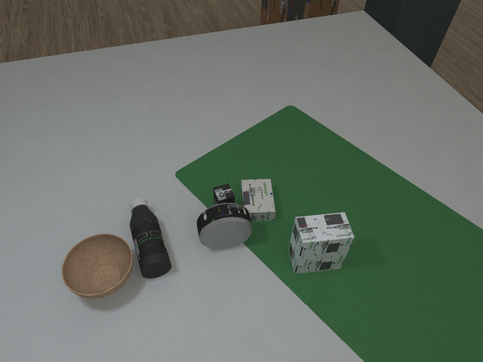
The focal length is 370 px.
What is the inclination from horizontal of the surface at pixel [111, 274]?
about 0°
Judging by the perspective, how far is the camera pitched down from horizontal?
about 49°
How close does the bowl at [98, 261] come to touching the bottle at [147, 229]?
about 8mm
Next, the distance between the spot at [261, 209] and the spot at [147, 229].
about 188mm
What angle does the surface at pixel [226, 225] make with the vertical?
about 1°
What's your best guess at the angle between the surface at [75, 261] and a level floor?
about 68°
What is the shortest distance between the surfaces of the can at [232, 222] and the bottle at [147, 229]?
about 52mm
